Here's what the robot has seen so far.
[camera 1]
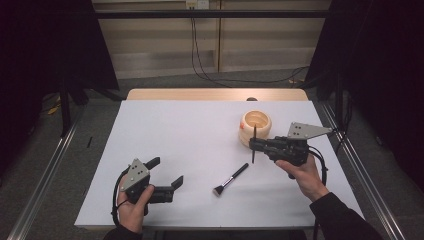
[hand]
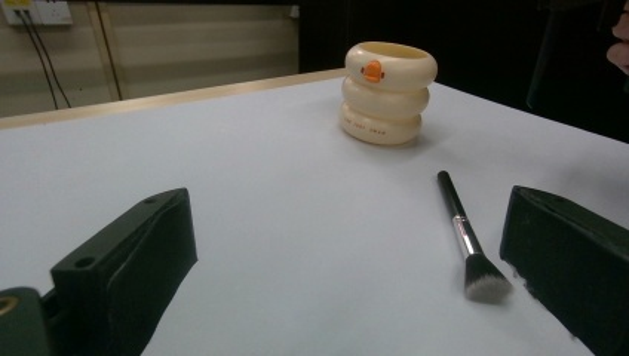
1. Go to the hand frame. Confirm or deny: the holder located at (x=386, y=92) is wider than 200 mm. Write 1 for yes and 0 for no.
0
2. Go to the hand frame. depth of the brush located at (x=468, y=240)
Roughly 238 mm
